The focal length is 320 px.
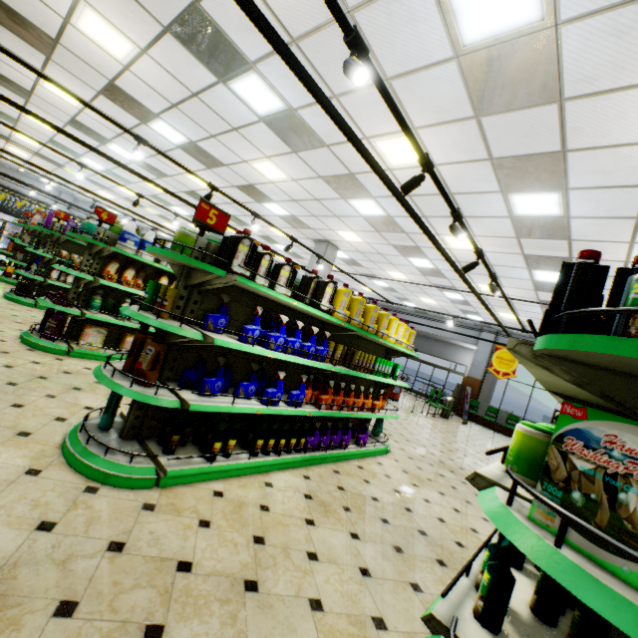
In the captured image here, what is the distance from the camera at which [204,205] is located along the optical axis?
300 cm

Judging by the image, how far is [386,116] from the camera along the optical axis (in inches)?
183

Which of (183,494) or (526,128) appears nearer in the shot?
(183,494)

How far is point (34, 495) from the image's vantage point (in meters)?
2.17

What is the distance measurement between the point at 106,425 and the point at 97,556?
1.37m

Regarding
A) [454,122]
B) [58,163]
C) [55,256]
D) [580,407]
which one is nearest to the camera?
[580,407]

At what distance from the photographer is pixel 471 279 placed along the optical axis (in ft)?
34.2

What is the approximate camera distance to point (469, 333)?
58.7ft

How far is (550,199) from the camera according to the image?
5234mm

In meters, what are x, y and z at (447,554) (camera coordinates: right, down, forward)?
(1.29, 2.38, 3.22)

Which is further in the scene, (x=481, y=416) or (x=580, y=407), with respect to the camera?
(x=481, y=416)

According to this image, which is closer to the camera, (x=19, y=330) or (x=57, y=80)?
(x=19, y=330)

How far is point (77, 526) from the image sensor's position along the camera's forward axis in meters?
2.04

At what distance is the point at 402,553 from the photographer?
2.97 meters

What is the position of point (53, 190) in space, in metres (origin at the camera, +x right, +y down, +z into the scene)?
(-17.03, -8.21, 20.45)

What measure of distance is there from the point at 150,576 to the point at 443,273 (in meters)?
10.8

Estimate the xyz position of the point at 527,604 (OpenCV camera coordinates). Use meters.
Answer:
(1.04, 1.42, 1.58)

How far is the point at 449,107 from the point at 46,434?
5.77 metres

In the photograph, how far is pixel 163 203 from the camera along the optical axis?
576 inches

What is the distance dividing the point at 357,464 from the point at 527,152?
5.10 meters

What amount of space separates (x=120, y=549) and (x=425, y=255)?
31.3 feet

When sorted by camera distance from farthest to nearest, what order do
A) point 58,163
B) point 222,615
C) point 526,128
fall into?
point 58,163
point 526,128
point 222,615

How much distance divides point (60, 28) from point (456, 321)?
18.6 metres
